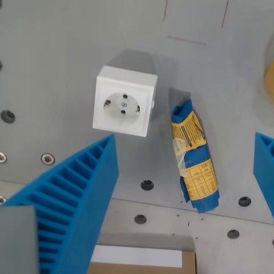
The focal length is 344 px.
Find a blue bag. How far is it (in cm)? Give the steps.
Position in the image: (194, 158)
Edge pixels: (180, 103), (205, 212)
Size in the image = sqrt((205 - 180)^2 + (212 - 103)^2) = 112 px
Actual size: about 14.9 cm
Depth = focal length * actual size / size in the image = 344 * 14.9 / 112 = 45.8 cm
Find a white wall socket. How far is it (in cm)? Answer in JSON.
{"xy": [124, 108], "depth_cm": 39.3}
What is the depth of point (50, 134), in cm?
44.2
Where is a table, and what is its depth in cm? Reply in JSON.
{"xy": [68, 46], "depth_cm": 39.1}
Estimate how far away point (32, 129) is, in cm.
43.8
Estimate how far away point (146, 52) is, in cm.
39.5
